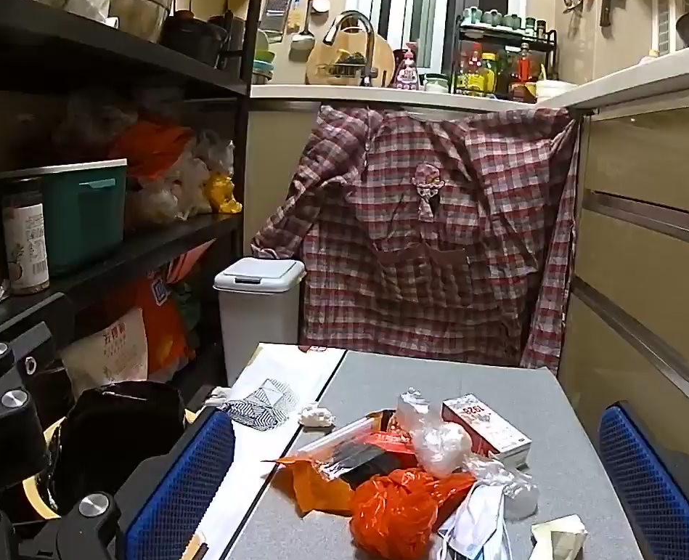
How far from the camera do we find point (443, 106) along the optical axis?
3.755 feet

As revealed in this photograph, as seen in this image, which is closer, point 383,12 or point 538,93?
point 538,93

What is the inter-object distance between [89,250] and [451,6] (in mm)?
1748

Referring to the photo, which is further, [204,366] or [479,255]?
[204,366]

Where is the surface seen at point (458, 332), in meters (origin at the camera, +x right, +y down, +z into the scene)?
(0.311, 0.144, 1.194)

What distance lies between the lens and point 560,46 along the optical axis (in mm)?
1442

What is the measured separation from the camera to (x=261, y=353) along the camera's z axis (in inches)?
28.41

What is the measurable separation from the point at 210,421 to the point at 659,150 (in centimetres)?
66.4

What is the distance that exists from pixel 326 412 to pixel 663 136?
606 mm

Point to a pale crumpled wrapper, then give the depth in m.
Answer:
(555, 556), 0.287 m

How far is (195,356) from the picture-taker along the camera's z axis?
1.15 m

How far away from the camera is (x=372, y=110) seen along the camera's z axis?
118.5 centimetres

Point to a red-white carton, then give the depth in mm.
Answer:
(486, 429), 493 mm

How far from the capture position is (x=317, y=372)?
2.292ft

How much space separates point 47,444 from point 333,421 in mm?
419

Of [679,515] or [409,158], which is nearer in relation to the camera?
[679,515]

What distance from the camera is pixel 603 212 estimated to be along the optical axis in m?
0.70

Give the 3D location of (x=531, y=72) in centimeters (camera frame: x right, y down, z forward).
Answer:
(68.4, -79.8, 145.9)

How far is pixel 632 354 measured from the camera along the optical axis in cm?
56.1
